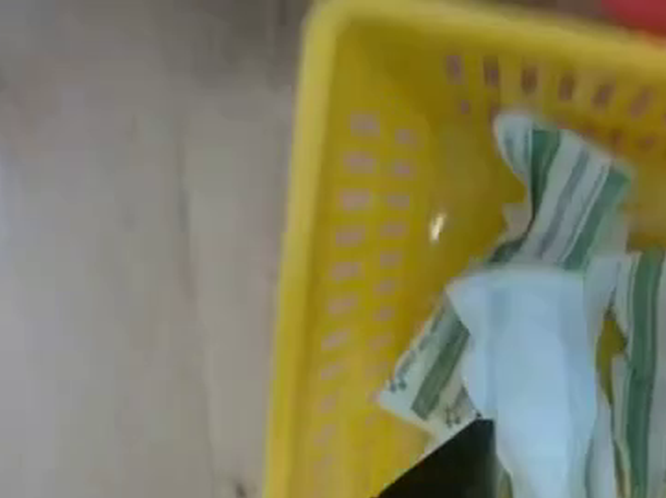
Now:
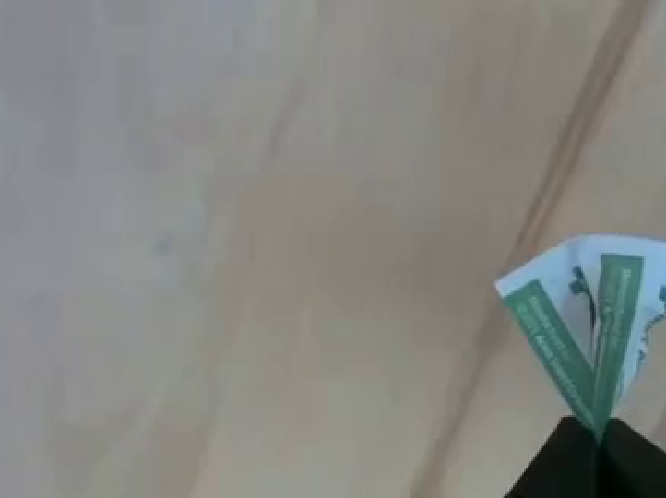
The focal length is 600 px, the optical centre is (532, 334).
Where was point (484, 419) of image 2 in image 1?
out of view
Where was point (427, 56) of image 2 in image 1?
out of view
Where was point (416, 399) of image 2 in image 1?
out of view
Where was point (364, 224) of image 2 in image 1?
out of view
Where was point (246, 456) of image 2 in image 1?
out of view
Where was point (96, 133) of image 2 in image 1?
out of view
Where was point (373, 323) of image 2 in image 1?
out of view
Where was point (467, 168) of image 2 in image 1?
out of view
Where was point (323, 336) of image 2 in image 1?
out of view
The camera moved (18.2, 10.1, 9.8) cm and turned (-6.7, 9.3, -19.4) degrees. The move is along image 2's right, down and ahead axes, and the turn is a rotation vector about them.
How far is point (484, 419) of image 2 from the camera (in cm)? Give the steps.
Match in image 1: out of view, so can't triangulate
Depth ~ 13.0 cm
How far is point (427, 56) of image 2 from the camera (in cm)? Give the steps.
Match in image 1: out of view, so can't triangulate
Depth ~ 10.3 cm
